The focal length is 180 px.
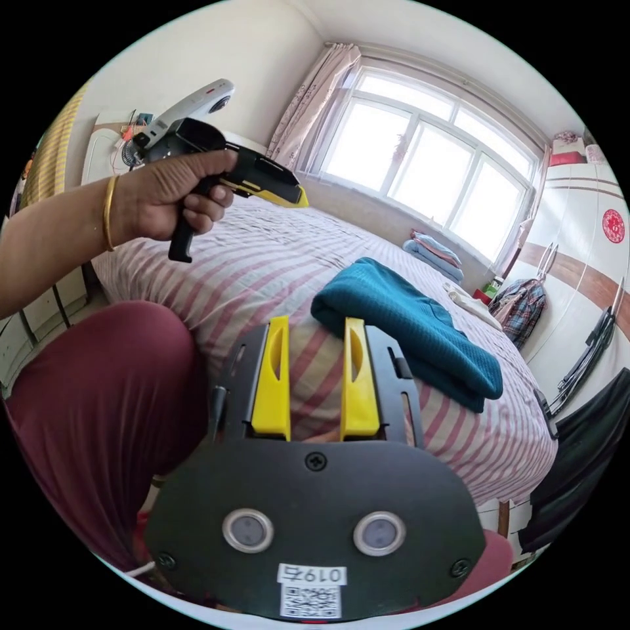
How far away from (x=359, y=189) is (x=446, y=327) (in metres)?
2.27

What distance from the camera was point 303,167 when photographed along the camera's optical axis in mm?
1842

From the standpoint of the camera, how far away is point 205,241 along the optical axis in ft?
1.05

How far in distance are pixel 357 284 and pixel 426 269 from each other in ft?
4.12

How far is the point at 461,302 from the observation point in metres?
0.73

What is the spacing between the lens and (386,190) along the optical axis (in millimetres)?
1865

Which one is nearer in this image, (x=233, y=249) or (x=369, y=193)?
(x=233, y=249)

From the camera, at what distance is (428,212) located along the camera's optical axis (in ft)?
5.96

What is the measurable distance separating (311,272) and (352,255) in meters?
0.33

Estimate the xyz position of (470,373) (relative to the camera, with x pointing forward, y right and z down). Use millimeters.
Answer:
(171, 183, 63)

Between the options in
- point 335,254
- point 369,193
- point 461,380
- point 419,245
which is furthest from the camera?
point 369,193

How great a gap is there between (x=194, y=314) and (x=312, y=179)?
240.6cm

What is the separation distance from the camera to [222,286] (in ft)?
0.77

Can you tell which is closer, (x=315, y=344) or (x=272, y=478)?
(x=272, y=478)

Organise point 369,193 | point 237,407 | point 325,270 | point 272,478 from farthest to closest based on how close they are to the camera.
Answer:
point 369,193 > point 325,270 > point 237,407 > point 272,478

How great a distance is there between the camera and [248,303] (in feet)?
0.73

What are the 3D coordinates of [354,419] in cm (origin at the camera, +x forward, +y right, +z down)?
(6.3, 1.4, 3.7)

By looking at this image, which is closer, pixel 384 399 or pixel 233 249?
pixel 384 399

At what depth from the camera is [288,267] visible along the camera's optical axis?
1.102 ft

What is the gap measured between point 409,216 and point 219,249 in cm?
221.5

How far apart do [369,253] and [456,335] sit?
2.105 ft

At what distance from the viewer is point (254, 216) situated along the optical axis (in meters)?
0.68

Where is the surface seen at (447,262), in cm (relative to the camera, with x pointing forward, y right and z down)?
(142.3, 121.2, -54.1)
